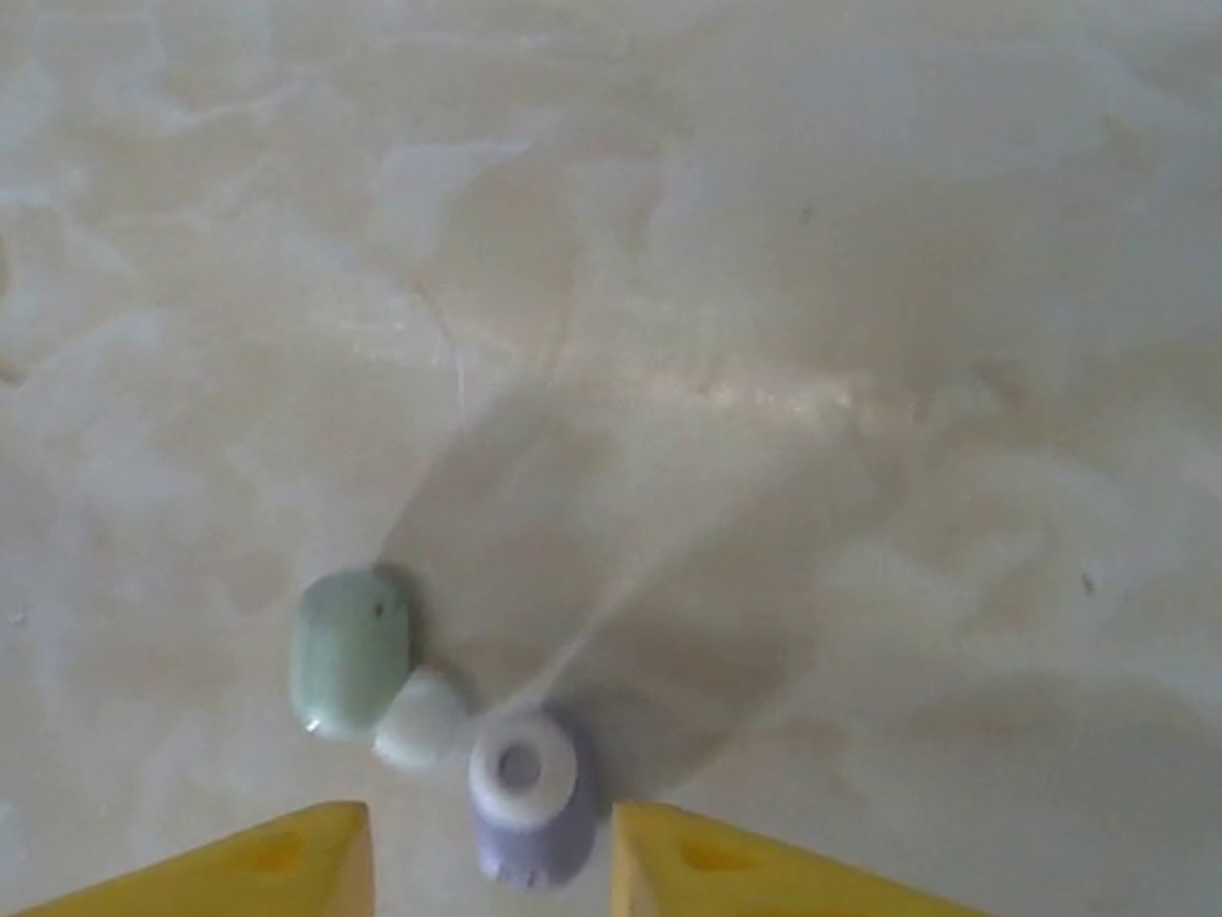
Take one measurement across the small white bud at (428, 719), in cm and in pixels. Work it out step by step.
Physical size ~ 1.3 cm
Endpoints: (397, 766), (455, 681)
Size in the image = sqrt((455 - 397)**2 + (766 - 681)**2) = 103 px
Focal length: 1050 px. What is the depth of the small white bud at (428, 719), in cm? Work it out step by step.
Depth = focal length * physical size / size in the image = 1050 * 1.3 / 103 = 13.3 cm
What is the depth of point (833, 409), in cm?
11.6
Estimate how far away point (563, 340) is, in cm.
12.9
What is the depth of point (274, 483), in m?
0.149
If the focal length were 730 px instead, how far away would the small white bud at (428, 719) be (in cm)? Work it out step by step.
Depth = focal length * physical size / size in the image = 730 * 1.3 / 103 = 9.2 cm
